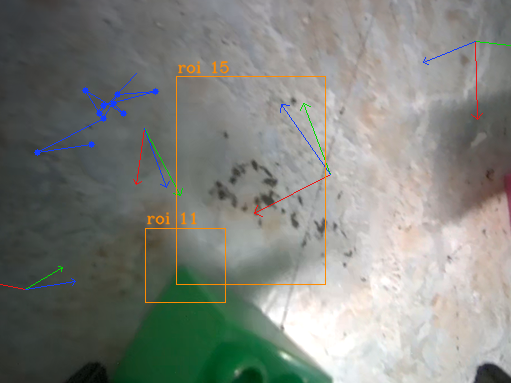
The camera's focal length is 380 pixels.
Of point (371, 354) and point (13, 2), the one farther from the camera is point (371, 354).
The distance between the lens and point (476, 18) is 14.8 cm.
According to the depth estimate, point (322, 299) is 13.3 cm from the camera.
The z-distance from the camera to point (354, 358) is 14.2 cm.
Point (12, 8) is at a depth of 8.8 cm.
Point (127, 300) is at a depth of 10.7 cm.
